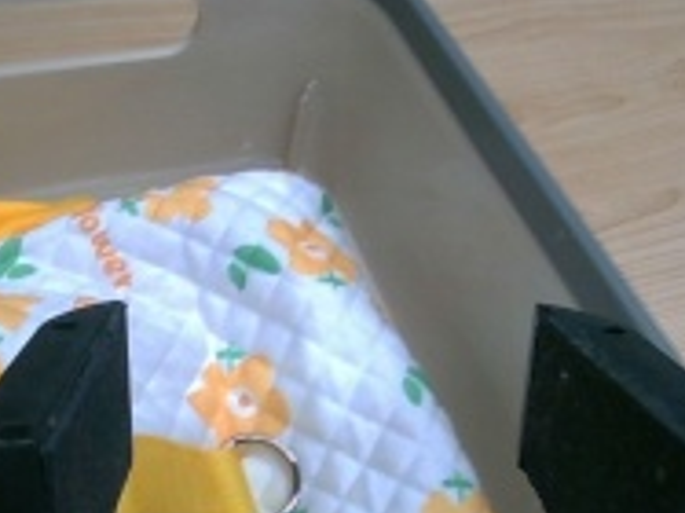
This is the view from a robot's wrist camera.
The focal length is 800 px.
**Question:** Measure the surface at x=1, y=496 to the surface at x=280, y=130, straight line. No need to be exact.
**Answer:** 9 inches

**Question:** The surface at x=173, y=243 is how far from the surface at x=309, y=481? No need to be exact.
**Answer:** 3 inches

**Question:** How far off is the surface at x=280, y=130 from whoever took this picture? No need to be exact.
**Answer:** 12 inches

